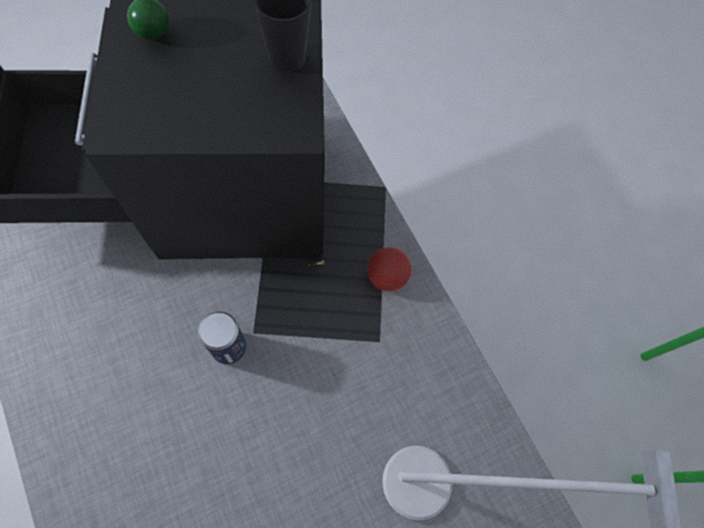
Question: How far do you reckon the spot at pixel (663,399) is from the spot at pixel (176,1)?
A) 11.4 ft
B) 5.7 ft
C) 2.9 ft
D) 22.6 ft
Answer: B

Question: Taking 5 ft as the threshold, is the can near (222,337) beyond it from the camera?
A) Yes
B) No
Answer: B

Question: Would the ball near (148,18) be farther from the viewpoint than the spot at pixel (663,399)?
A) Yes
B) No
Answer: B

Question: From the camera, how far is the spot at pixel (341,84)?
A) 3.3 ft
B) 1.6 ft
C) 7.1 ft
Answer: C

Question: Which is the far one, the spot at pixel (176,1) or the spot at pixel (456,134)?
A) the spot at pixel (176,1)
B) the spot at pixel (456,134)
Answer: B

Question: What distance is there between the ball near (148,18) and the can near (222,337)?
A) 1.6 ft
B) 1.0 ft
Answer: A

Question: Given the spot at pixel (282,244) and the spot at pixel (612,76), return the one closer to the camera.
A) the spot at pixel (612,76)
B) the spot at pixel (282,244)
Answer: B

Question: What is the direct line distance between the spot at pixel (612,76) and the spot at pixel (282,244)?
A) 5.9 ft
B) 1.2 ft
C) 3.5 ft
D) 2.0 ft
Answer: A

